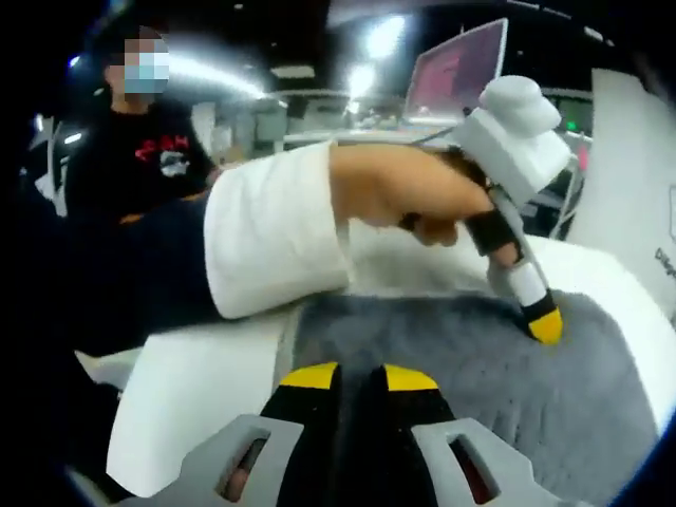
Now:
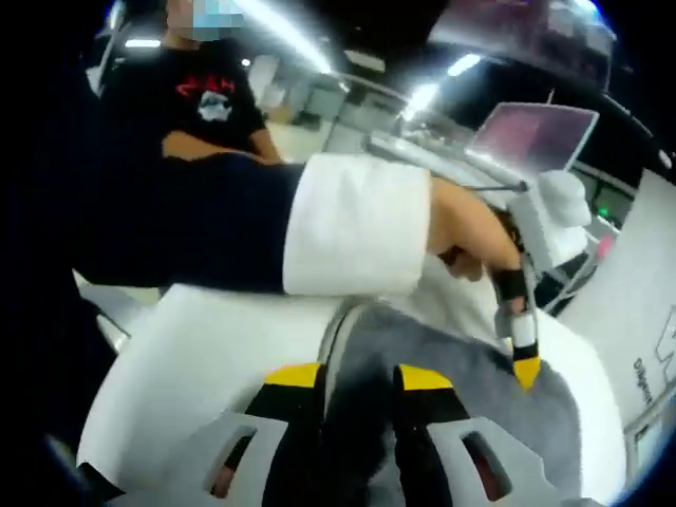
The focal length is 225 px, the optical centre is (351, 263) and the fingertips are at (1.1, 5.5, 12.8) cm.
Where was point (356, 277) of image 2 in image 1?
[278, 283]
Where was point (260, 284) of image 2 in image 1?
[201, 316]
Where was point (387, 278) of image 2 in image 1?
[307, 275]
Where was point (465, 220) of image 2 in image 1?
[399, 178]
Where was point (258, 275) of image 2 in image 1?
[196, 308]
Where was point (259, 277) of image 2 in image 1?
[197, 309]
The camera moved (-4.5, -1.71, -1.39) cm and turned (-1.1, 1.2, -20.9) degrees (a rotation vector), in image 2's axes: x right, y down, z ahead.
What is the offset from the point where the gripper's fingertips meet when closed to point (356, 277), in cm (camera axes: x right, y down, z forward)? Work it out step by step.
Same point in image 1: (278, 283)
Lens distortion: small
Without the rotation = (278, 283) rotated by (1.1, -1.2, 20.9) degrees = (271, 250)
Disparity in x = 271 - 356 = -85 px
Pixels from centre = 271 - 351 = -80 px
Depth = (focal length × move right - pixels from centre × move ahead) / disparity = (225 × (-4.5) - (-80) × (-1.39)) / (-85) = (-1012.5 - 111.2) / (-85) = -1123.7 / (-85) = 13.2 cm
Right of the camera = (x - centre x) × depth / focal length = (356 - 351) × 13.2 / 225 = 0.3 cm
Down from the camera = (y - centre y) × depth / focal length = (277 - 263) × 13.2 / 225 = 0.8 cm
From the fingertips = (right, down, depth) - fingertips = (0.3, 0.8, 13.2) - (1.1, 5.5, 12.8) = (-0.8, -4.7, 0.4) cm
Is that point where the fingertips would close? no
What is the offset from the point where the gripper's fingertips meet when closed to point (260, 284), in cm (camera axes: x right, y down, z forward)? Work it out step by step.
Same point in image 1: (201, 316)
Lens distortion: too large to triangulate
Estimated depth ≈ 13.8 cm
Right of the camera ≈ -5.9 cm
Down from the camera ≈ 1.4 cm
From the fingertips = (right, down, depth) - fingertips = (-5.9, 1.4, 13.8) - (1.1, 5.5, 12.8) = (-7.0, -4.1, 1.0) cm
Is that point where the fingertips would close? no
